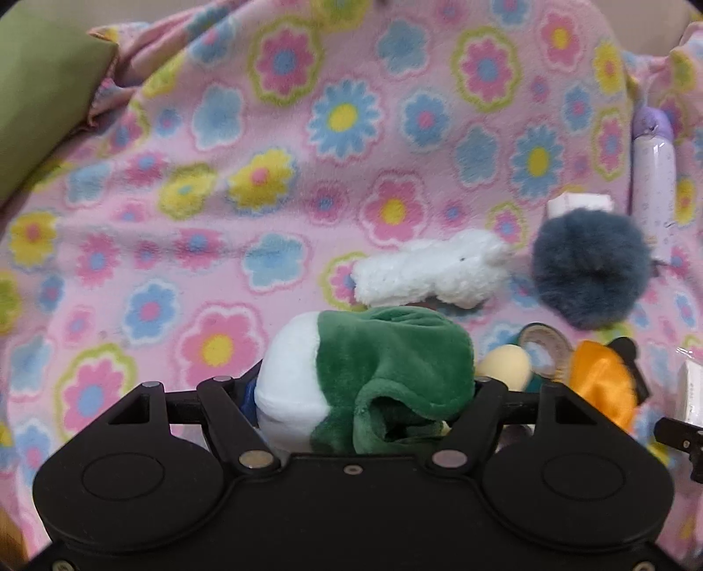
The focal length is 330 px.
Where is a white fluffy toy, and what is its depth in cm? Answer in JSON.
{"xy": [435, 272], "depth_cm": 20.5}
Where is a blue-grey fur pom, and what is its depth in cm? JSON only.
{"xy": [589, 268], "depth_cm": 19.6}
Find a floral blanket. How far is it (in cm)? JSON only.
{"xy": [220, 198], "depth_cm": 24.6}
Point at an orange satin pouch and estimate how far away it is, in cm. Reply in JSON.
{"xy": [602, 387], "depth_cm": 13.2}
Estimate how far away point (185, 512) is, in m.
0.041
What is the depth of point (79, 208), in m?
0.201
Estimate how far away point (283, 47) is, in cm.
21.9
